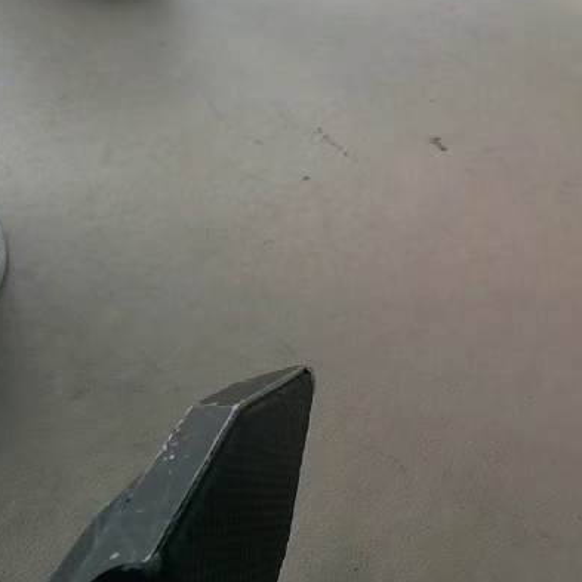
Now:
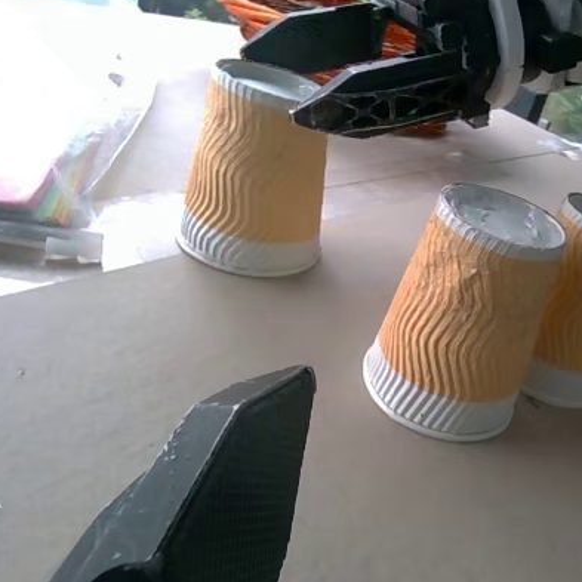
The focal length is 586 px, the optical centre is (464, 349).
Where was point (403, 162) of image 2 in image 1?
out of view
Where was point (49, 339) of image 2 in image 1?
out of view
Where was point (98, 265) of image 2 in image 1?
out of view
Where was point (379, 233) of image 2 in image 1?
out of view
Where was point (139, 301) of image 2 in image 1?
out of view
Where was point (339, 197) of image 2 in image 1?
out of view
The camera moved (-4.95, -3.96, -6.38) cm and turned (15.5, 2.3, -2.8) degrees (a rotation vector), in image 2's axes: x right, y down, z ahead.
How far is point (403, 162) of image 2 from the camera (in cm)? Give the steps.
Match in image 1: out of view, so can't triangulate
Depth by eye ≈ 46.9 cm
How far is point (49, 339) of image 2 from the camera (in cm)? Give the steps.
Match in image 1: out of view, so can't triangulate
Depth by eye ≈ 20.8 cm
